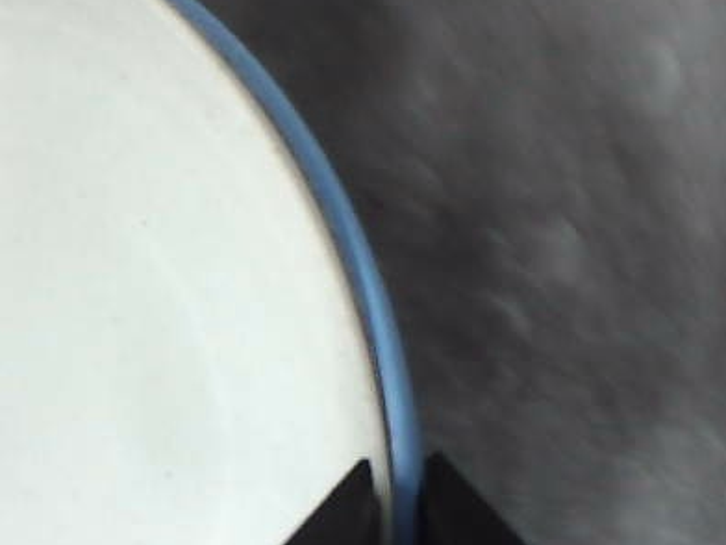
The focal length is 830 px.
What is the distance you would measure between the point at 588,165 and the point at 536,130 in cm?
1.5

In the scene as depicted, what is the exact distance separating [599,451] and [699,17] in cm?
9.7

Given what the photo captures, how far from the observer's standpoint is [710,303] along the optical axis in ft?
0.561

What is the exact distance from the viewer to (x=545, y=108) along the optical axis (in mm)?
192

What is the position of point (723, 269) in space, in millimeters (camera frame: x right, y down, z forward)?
(75, -1, 171)

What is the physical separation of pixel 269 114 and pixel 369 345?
3.5 centimetres

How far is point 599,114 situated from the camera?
187 millimetres

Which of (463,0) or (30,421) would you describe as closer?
(30,421)

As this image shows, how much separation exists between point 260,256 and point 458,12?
0.317 feet

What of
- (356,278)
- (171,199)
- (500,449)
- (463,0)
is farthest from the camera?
(463,0)

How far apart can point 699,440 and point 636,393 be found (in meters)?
0.015

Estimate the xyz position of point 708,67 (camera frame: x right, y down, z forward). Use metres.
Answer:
(0.074, -0.044, 0.178)

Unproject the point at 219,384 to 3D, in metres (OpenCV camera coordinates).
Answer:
(-0.026, 0.020, 0.150)

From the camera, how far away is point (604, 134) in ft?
0.609

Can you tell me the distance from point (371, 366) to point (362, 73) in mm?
120

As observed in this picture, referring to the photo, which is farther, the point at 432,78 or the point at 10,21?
the point at 432,78

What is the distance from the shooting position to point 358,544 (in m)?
0.095

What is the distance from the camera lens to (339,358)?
0.136m

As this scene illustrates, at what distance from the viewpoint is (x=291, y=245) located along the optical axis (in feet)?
0.459

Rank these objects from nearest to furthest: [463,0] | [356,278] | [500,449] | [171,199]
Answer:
1. [356,278]
2. [171,199]
3. [500,449]
4. [463,0]

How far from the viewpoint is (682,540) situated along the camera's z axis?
6.56 inches

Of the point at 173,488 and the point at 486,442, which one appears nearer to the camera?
the point at 173,488

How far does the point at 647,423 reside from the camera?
0.566 feet
